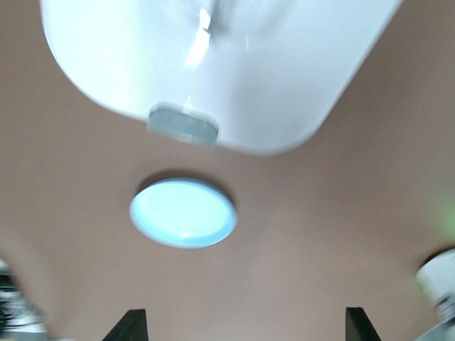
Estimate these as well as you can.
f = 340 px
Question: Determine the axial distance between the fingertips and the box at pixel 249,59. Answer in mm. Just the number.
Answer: 134

